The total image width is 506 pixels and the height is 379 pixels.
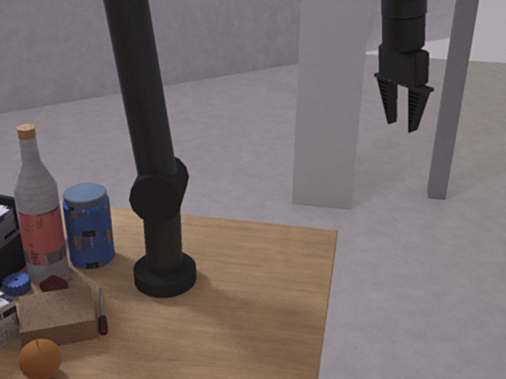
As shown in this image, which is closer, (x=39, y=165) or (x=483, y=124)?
(x=39, y=165)

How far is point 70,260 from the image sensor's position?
128.6cm

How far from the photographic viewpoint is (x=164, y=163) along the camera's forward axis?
1.102 metres

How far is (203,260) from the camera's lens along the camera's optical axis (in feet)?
4.300

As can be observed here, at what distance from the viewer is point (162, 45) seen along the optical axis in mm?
4435

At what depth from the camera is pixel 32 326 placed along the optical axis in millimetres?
1061

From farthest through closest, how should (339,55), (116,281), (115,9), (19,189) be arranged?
(339,55)
(116,281)
(19,189)
(115,9)

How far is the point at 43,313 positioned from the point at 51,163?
2.475 meters

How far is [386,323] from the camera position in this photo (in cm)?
230.9

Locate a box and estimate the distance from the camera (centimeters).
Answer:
(58, 317), 108.3 centimeters

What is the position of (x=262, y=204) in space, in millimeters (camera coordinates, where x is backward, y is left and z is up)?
(-3071, -43, -69)

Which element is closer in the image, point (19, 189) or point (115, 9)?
point (115, 9)

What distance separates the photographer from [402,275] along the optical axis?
2568mm

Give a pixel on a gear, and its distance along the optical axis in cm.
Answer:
(16,284), 119.2 cm

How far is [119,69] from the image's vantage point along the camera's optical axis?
1033mm

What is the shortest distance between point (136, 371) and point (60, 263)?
308 mm

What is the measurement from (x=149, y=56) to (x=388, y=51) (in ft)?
1.225

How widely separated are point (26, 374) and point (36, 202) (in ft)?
1.016

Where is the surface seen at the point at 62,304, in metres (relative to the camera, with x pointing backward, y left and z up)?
(-1.113, 0.324, -0.195)
